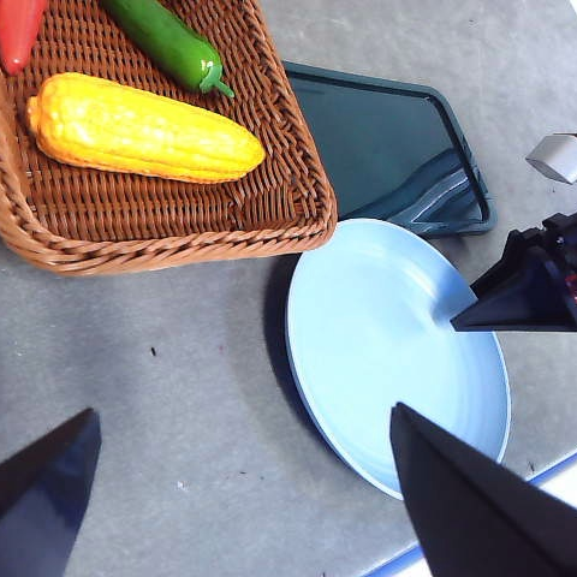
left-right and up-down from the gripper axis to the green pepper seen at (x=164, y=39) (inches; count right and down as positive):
[-2.1, -3.9]
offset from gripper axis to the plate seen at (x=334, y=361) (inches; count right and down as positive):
[2.3, 4.1]
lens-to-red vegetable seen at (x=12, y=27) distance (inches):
11.8
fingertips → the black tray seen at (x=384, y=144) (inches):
16.6
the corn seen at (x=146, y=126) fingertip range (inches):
8.4
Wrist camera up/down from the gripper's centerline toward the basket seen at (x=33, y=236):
up
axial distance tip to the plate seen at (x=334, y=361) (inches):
8.8
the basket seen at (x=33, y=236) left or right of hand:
left
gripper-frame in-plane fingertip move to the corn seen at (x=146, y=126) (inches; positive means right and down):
[-2.2, -2.0]
